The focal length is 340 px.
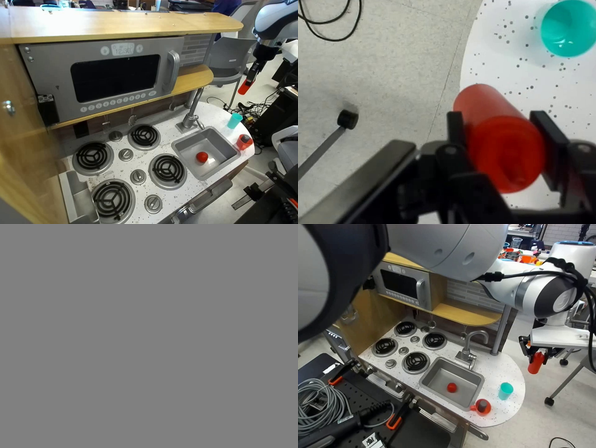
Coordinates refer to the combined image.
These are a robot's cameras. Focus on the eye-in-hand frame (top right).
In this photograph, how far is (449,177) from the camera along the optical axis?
104 mm

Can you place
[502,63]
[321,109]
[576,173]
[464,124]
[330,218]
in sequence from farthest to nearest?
[321,109] → [502,63] → [464,124] → [576,173] → [330,218]

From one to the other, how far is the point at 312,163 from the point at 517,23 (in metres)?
0.706

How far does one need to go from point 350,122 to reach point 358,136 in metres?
0.072

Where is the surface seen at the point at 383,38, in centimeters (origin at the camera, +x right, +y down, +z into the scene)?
(-17.9, -20.6, 94.8)

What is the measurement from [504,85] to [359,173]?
0.281m

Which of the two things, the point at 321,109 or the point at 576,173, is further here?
the point at 321,109

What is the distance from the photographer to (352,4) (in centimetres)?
92.4

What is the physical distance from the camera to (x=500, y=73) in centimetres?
37.0

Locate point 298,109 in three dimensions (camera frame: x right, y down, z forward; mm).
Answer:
(-459, -8, 1056)

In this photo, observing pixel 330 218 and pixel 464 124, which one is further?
pixel 464 124

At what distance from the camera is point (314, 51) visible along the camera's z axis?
3.234 ft

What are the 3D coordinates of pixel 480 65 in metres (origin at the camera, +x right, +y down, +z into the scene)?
(0.036, -0.050, 0.370)

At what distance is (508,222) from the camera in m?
0.082

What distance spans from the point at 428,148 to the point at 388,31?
0.853 m

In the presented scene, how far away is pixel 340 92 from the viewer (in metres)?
1.021

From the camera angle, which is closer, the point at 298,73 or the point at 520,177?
the point at 520,177

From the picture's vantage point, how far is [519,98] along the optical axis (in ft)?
1.231

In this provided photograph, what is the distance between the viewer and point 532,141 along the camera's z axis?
0.146 m

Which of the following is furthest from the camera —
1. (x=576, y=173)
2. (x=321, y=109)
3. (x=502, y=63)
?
(x=321, y=109)

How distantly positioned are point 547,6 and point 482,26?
0.219 ft

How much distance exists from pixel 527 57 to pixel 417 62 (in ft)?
2.063

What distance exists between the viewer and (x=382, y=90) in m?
1.002
